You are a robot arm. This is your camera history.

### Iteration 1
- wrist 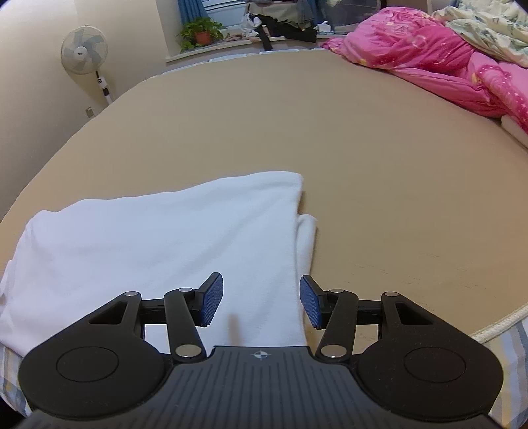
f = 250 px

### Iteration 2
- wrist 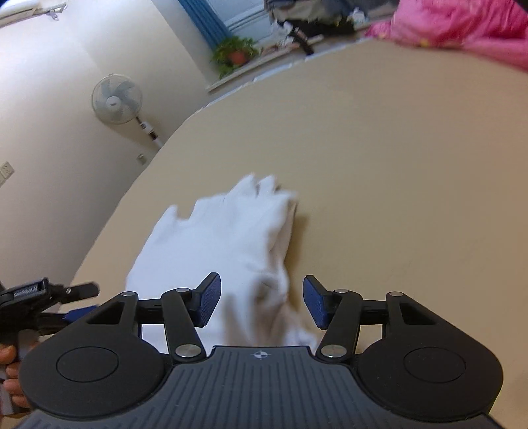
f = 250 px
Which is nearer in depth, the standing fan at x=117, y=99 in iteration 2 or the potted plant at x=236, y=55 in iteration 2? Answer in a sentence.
It's the standing fan.
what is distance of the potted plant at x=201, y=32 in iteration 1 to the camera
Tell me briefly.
Approximately 1683mm.
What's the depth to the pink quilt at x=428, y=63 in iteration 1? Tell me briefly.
Around 586mm.
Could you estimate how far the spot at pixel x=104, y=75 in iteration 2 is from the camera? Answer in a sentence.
I'd estimate 1520mm.
